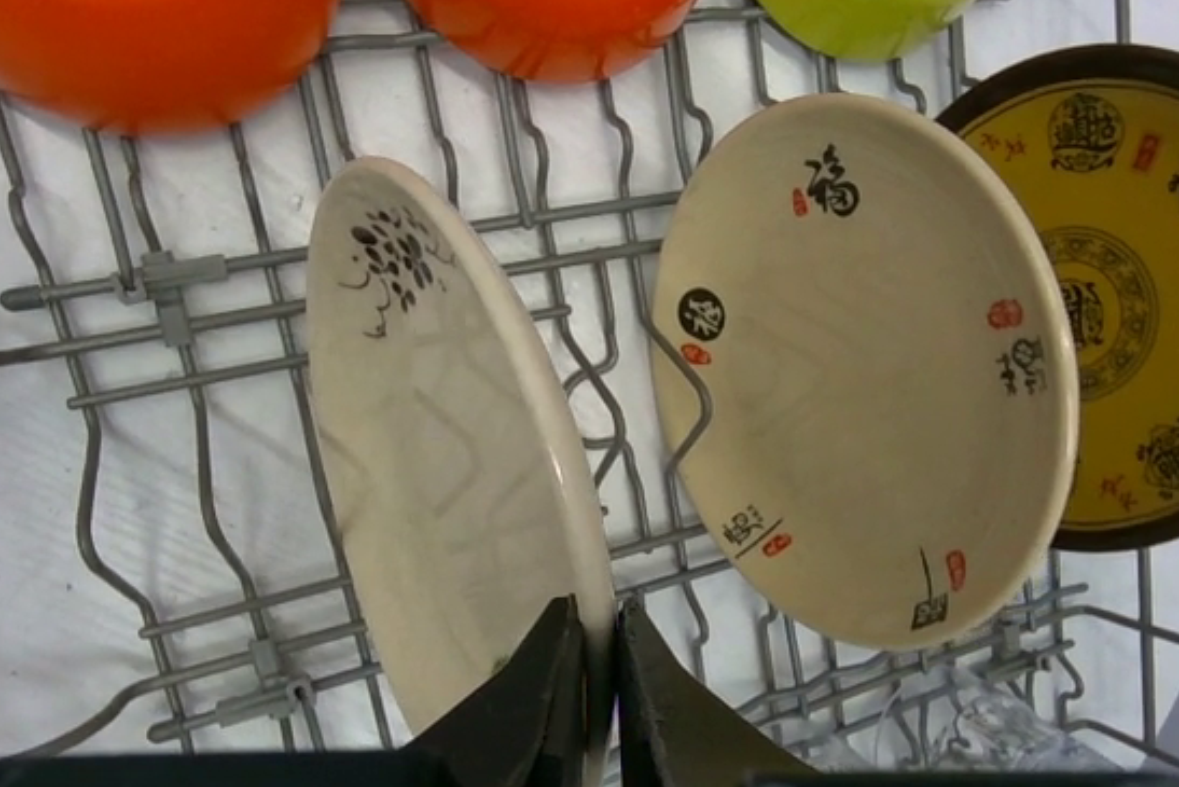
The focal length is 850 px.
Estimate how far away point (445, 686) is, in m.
0.205
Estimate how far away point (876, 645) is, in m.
0.241
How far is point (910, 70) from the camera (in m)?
0.310
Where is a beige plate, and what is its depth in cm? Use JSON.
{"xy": [856, 294], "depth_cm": 23.0}
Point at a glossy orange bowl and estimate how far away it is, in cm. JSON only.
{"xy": [143, 42], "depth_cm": 19.3}
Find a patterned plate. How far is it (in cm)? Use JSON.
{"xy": [1134, 149], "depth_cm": 23.6}
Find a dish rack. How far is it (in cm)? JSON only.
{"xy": [578, 255], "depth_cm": 27.8}
